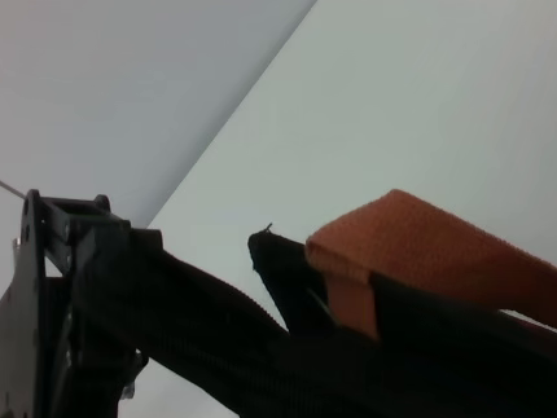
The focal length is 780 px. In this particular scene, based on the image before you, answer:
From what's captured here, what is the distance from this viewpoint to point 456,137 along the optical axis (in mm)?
550

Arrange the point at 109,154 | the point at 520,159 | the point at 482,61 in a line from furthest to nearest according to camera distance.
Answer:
1. the point at 109,154
2. the point at 482,61
3. the point at 520,159

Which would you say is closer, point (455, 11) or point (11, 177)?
point (455, 11)

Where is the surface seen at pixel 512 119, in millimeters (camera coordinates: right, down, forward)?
(158, -61, 522)

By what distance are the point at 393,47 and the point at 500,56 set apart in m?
0.122

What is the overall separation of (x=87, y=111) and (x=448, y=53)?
34.8 cm

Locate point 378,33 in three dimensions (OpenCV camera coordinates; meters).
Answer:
(0.090, -0.158, 0.693)

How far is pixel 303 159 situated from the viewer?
26.16 inches

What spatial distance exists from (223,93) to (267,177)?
0.521ft

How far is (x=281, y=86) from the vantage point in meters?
0.761

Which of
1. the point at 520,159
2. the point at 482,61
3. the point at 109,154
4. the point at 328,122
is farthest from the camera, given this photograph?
the point at 109,154

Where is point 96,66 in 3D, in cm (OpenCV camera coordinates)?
(-16.9, -13.4, 74.6)

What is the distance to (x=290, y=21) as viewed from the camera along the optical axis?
815mm

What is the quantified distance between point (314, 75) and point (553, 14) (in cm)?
24.3

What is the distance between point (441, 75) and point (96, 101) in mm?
337

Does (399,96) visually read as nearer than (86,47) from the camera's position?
Yes

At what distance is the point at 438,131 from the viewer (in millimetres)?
567

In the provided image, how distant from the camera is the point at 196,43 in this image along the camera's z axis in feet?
2.563

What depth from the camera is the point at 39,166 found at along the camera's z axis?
75.2 cm

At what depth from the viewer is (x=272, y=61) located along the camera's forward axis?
31.53 inches

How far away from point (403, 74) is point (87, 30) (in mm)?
298

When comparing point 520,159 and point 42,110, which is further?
point 42,110

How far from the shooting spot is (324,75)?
715 mm
